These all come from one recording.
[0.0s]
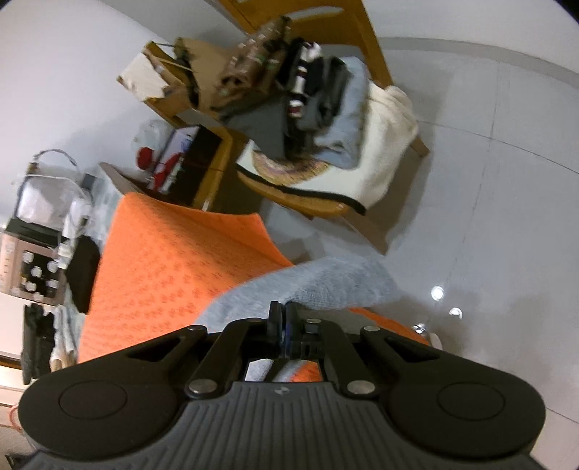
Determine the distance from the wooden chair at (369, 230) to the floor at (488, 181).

49.6 cm

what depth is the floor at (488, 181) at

72.3 cm

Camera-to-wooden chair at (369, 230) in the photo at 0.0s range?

76.8 cm

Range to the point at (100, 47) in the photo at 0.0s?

73.4 cm

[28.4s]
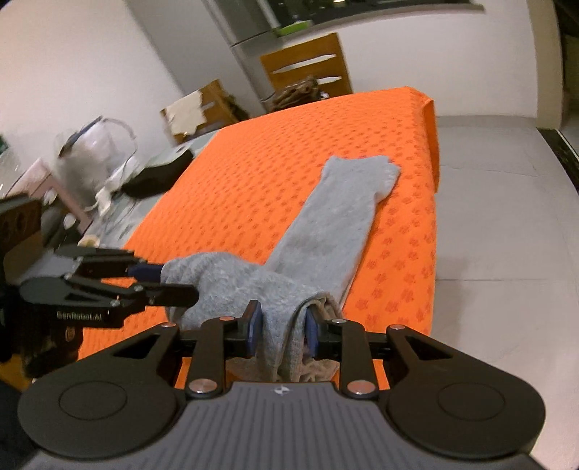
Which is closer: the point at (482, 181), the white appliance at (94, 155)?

the white appliance at (94, 155)

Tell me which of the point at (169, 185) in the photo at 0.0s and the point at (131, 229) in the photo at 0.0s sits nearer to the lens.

the point at (131, 229) in the photo at 0.0s

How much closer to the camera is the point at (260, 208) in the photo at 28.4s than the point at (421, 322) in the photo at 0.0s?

37.2 cm

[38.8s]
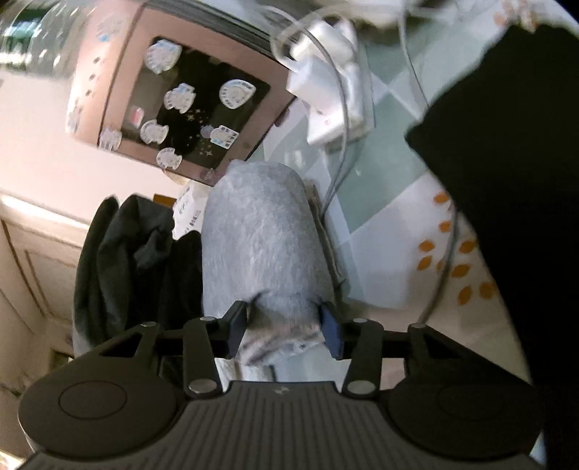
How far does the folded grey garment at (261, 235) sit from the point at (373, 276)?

8.1 cm

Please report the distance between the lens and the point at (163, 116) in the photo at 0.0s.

102.8 cm

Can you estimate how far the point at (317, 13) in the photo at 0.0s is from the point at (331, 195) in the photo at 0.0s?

46.9 cm

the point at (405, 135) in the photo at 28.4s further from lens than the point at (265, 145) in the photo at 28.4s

nope

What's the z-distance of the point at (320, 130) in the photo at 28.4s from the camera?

50.1 cm

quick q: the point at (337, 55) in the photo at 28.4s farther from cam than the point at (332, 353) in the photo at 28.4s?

yep

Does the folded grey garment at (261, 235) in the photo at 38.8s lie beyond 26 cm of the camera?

nope

